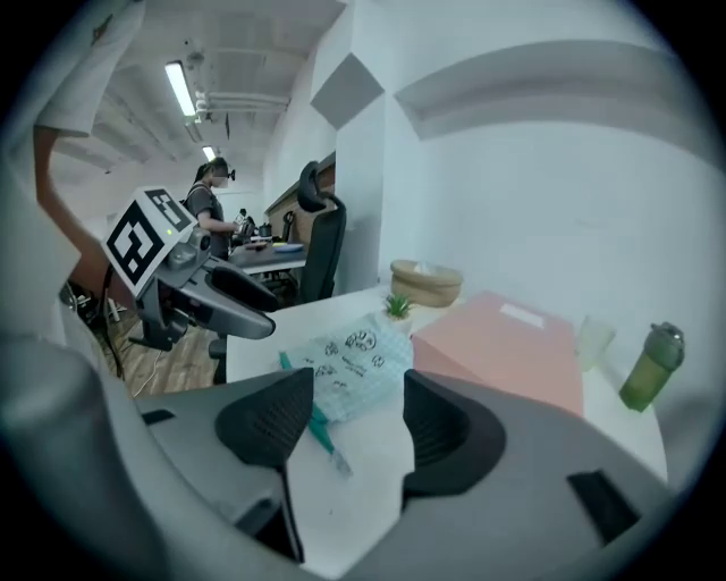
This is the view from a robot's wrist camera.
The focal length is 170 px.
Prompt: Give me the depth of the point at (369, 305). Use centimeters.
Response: Approximately 44.3 cm.

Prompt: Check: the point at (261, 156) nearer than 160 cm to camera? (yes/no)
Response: no

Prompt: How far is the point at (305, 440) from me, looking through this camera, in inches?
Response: It's 5.3 in away.

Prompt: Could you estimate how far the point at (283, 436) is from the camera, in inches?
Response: That's 2.5 in.

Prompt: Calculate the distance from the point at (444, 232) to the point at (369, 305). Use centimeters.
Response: That's roughly 42.0 cm.

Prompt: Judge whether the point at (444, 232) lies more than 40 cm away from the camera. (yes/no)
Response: yes

